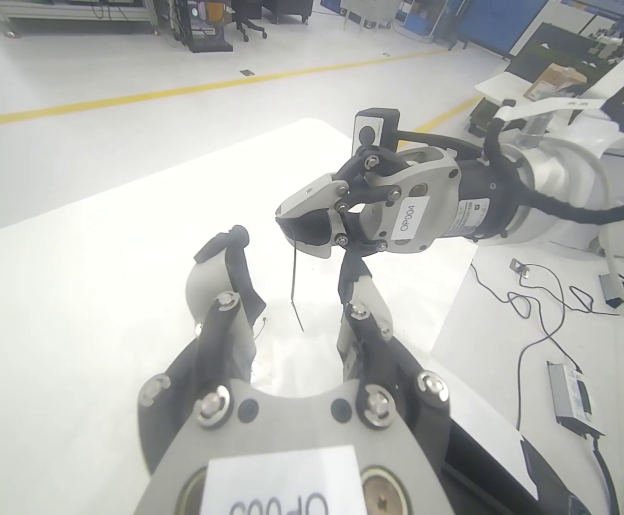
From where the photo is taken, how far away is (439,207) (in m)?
0.150

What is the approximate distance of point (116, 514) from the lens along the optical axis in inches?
8.04

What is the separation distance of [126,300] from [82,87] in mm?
2368

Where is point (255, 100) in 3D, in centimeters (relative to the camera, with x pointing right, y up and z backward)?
(-41.5, 145.5, -203.1)

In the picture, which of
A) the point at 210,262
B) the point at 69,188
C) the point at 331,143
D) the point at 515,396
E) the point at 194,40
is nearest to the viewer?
the point at 210,262

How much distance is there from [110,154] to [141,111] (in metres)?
0.529

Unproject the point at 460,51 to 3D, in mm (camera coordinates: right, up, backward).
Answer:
(3347, 4260, -4527)

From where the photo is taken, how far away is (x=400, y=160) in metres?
0.143

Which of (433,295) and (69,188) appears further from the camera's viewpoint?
(69,188)

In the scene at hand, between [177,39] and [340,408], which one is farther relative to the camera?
[177,39]

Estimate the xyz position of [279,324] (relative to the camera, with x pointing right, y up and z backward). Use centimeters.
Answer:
(-3.2, -10.4, -32.8)

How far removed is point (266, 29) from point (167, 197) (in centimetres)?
422.9

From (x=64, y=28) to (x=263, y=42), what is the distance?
2053 millimetres

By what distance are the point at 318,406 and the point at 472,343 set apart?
144.2 centimetres

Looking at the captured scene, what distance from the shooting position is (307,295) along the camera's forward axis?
36.3cm

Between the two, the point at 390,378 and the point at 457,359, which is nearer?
the point at 390,378

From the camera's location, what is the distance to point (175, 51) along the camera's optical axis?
7.395 feet

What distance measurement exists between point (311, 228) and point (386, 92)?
344.3 centimetres

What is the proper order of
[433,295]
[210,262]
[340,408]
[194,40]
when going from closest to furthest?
[340,408] → [210,262] → [433,295] → [194,40]

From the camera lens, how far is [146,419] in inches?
2.48

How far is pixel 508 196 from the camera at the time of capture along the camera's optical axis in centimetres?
14.3

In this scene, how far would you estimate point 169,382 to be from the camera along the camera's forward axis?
0.229 ft

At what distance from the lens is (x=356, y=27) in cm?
415.2
